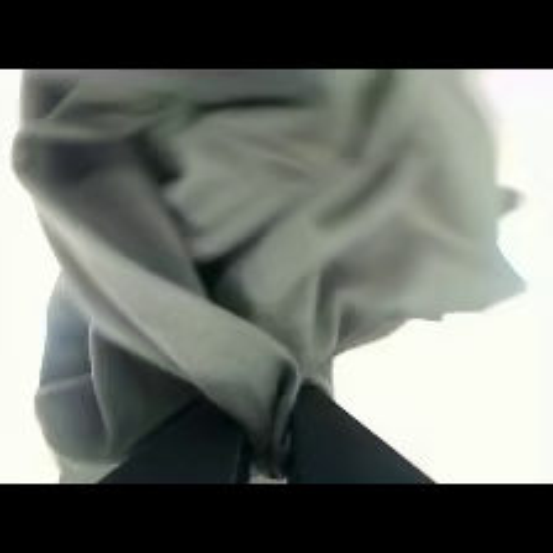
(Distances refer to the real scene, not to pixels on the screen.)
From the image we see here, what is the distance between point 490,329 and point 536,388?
0.152 ft

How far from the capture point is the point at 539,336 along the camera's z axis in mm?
310

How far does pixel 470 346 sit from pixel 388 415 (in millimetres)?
55

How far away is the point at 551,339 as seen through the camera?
311 millimetres

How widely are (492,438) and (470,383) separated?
0.035 metres

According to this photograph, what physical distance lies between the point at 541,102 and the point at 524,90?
0.037ft

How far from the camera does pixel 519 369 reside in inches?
12.31

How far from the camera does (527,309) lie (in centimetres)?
30.5

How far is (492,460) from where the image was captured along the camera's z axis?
32.0cm

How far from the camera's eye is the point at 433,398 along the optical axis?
1.001 ft

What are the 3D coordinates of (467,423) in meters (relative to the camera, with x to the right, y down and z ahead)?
(0.111, 0.072, 0.313)

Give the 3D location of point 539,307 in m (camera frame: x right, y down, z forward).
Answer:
(0.146, 0.011, 0.307)

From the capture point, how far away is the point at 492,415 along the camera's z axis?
0.315 metres

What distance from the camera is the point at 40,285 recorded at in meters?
0.250

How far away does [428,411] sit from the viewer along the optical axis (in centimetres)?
30.6

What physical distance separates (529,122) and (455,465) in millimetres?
178

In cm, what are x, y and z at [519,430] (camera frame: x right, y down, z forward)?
(14.1, 7.8, 32.0)
